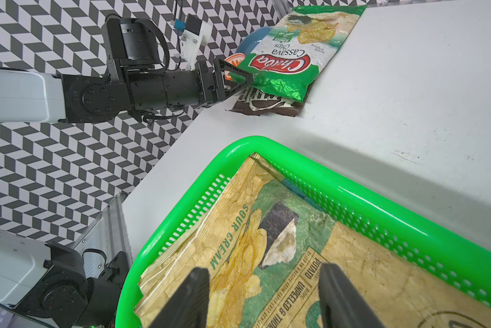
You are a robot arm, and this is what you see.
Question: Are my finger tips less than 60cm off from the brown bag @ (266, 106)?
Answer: yes

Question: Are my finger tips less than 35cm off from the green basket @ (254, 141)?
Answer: yes

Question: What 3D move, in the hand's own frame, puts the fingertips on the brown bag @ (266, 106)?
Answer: 3.5cm right, 4.8cm down, 36.4cm forward

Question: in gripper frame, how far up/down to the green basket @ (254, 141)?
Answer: 4.3cm down

